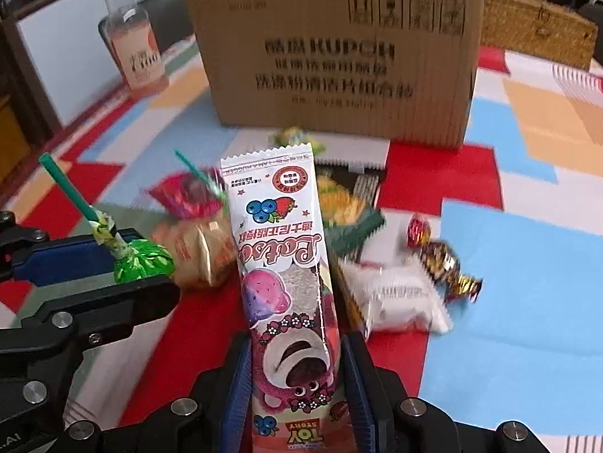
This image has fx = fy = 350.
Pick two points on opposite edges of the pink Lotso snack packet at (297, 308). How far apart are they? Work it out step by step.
Real size ~ 2.9 cm
Edge pixels: (247, 316), (333, 303)
Apparent size = sqrt((333 - 247)**2 + (316 - 303)**2) = 87 px
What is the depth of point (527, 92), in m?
0.339
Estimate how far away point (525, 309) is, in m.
0.174
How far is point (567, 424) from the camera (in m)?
0.126
